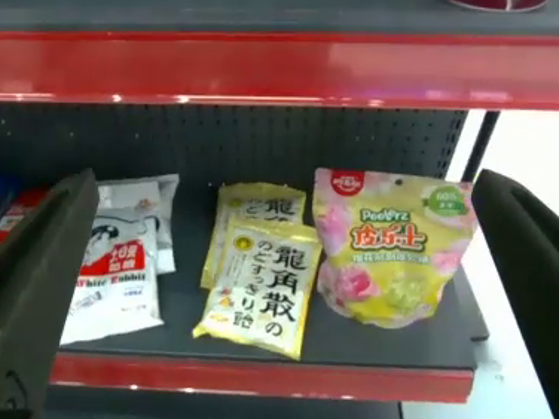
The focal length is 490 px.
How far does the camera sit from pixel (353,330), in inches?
Around 24.6 inches.
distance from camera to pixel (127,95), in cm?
It's about 28.2 centimeters away.
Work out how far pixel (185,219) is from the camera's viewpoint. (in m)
Roughly 0.742 meters.
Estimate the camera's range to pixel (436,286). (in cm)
Pixel (436,286) sits about 59.3 centimeters away.
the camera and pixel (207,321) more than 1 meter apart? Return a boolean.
False
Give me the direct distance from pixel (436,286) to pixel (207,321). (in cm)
It's about 27.8 centimeters.
